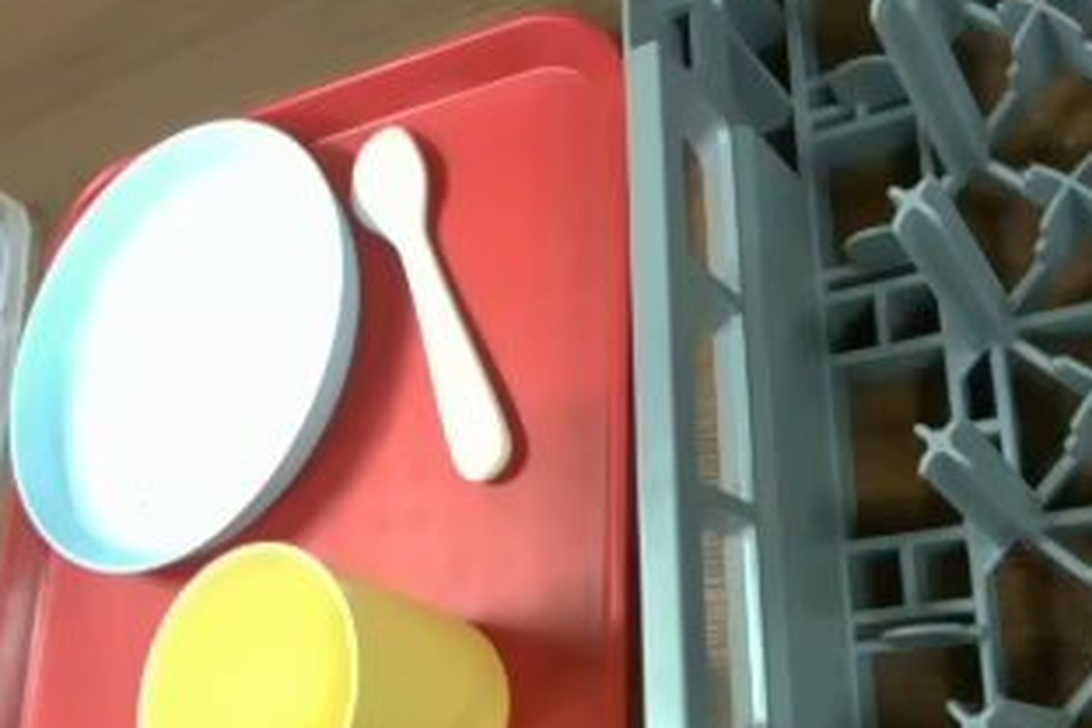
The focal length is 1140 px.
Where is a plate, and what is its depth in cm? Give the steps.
Pixel: (201, 334)
Opposite edges: (78, 565), (291, 139)
Size in the image = √((291 − 78)² + (565 − 139)²) = 476 px
Actual size ≈ 18.4 cm
Distance from the camera = focal length × actual size / size in the image = 1140 × 18.4 / 476 = 44.1 cm
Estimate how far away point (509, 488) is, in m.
0.370
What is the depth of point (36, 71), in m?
0.584
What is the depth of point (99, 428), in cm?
47.1
